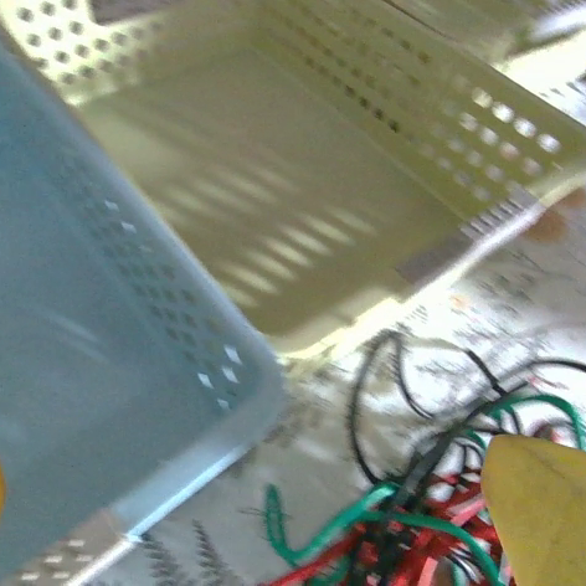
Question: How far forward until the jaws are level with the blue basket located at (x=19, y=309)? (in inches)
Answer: Still 6.1 in.

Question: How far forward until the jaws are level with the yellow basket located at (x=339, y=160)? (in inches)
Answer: Still 10.5 in.

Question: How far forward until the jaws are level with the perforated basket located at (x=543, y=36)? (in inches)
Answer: Still 10.5 in.

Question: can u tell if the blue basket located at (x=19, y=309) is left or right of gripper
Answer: Left, judging by the image.

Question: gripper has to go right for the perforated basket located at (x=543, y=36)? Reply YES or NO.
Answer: YES

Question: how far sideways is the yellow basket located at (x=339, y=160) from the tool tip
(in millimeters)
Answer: From here, 71 mm right.

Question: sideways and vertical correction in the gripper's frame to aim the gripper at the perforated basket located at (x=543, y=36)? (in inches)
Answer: It's 7.5 in right and 3.3 in up in the gripper's frame.

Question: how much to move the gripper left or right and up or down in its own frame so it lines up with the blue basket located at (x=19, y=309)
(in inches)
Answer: The in-plane displacement from the gripper axis to the blue basket located at (x=19, y=309) amounts to 4.5 in left and 2.0 in down.

